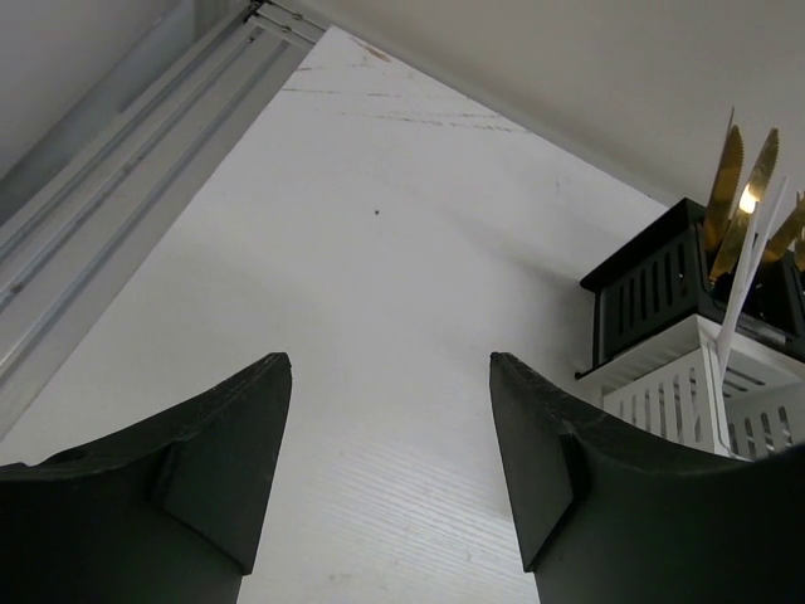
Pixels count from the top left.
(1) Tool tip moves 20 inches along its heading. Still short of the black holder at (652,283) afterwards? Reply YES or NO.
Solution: NO
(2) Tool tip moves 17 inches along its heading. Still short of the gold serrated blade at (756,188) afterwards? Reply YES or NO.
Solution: NO
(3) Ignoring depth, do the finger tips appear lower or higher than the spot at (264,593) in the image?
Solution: higher
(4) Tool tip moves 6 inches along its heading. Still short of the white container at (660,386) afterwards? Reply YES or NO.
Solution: NO
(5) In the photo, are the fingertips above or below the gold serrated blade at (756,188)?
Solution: below
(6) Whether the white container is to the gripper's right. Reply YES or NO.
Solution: YES
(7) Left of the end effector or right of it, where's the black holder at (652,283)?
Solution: right
